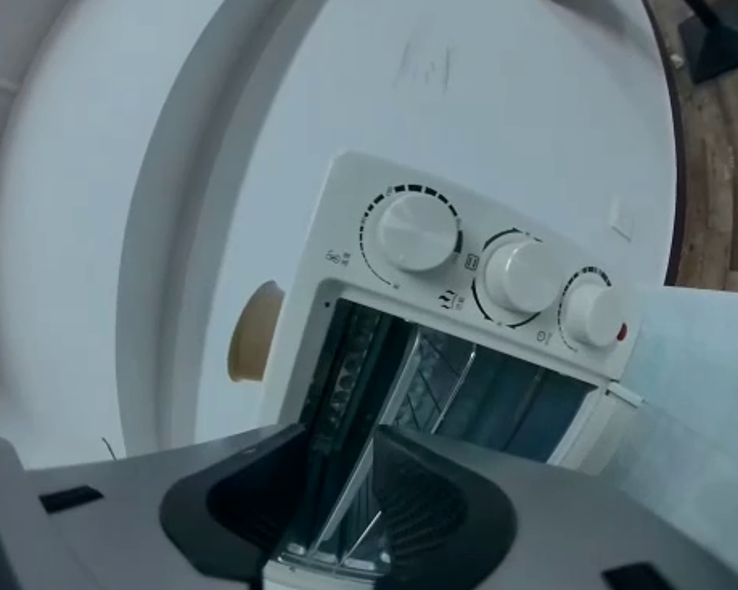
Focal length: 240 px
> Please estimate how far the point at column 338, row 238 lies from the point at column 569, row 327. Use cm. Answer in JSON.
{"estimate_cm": 13.2}
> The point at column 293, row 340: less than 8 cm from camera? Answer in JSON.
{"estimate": false}
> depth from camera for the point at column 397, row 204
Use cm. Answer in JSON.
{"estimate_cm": 9.3}
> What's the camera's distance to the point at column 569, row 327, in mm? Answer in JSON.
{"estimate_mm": 115}
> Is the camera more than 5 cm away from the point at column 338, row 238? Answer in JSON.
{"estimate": true}
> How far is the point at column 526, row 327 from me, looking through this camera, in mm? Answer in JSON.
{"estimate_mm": 116}
